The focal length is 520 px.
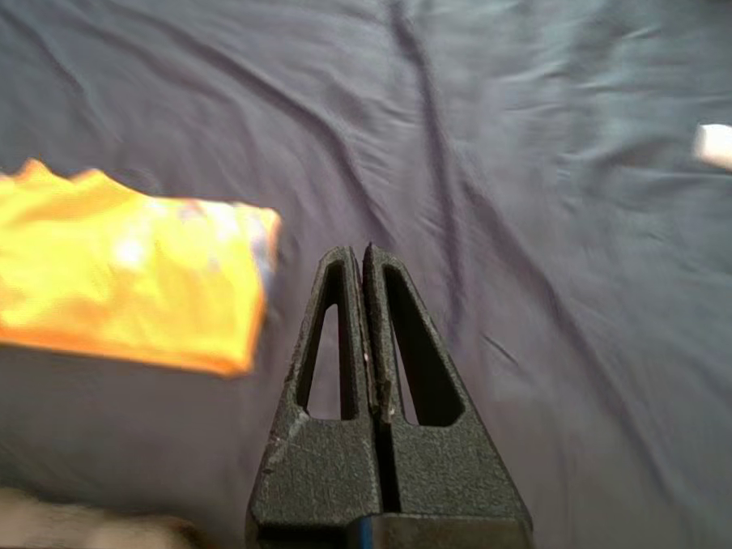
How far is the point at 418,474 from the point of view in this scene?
3.01 inches

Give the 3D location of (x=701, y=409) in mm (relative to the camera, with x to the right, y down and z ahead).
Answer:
(261, 106, 433)

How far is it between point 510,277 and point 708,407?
17.9cm

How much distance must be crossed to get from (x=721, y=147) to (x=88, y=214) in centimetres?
64.9

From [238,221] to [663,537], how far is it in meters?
0.407

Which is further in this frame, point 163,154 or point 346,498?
point 163,154

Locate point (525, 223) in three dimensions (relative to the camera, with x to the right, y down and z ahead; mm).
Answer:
(150, -48, 515)

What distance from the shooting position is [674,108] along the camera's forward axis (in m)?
0.641

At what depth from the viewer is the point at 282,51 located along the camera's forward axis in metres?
0.643

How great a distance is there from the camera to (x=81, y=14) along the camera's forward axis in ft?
2.136

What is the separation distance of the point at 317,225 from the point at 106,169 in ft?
0.745

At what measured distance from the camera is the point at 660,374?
44.3 cm

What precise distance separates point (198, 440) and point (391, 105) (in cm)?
41.6

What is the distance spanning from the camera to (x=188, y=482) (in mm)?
388

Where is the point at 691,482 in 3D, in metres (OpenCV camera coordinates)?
(0.240, 0.155, 0.410)

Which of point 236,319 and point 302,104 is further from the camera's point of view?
point 302,104

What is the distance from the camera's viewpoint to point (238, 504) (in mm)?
386

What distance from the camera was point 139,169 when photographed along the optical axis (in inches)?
20.46

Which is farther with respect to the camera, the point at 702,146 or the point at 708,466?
the point at 702,146

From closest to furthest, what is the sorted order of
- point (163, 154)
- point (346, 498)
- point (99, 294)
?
point (346, 498), point (99, 294), point (163, 154)

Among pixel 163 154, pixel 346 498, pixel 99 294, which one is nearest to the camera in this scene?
pixel 346 498

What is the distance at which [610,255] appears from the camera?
50.4 cm

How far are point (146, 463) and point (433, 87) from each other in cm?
50.7
